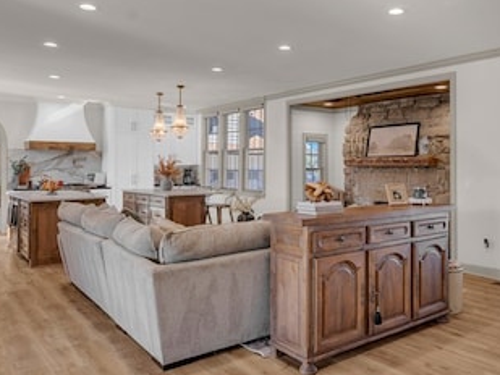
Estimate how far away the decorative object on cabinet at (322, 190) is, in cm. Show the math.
Endpoints: (303, 193), (339, 192)
Actual size ≈ 26.5 cm
Apparent size = √((339 - 303)² + (193 - 192)²) = 36 px
Focal length ≈ 470 px
Distance = focal length × actual size / apparent size = 470 × 26.5 / 36 = 346.0 cm
